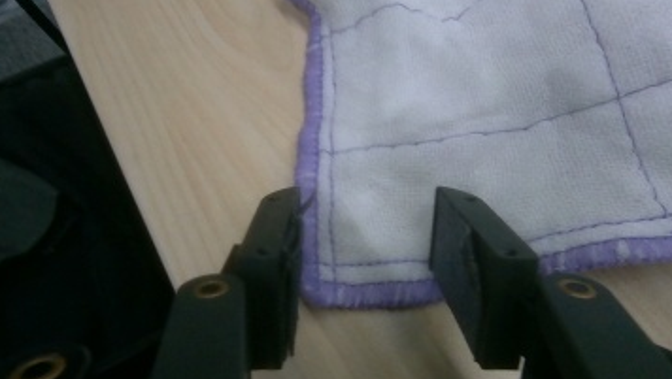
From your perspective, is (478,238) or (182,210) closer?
(478,238)

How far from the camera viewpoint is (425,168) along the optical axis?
0.331 ft

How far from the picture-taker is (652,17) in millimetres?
129

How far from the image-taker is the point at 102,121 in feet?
0.442

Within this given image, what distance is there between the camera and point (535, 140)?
12.5 cm

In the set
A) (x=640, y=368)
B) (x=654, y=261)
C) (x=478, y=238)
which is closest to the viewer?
(x=640, y=368)

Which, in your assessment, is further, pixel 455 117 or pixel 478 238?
pixel 455 117

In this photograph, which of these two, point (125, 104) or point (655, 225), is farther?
point (125, 104)

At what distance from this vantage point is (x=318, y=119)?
12.8cm

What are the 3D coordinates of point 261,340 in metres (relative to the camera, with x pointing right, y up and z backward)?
(-0.013, -0.027, -0.072)

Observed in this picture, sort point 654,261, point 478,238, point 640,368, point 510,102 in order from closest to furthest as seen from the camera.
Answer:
point 640,368
point 478,238
point 654,261
point 510,102

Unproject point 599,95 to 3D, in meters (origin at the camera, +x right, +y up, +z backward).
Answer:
(0.080, 0.029, -0.126)

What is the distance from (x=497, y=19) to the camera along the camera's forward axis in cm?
14.2

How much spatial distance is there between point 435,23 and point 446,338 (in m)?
0.102

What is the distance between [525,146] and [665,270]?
0.161ft

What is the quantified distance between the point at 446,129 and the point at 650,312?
2.64 inches

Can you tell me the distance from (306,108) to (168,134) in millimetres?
45

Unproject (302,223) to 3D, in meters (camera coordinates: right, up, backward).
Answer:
(-0.008, -0.008, -0.097)

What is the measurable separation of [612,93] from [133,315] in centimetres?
22.6

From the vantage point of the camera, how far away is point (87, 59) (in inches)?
5.74

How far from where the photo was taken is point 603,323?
0.059m

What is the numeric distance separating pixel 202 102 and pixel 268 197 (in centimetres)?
4.9

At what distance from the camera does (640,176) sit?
11.7cm
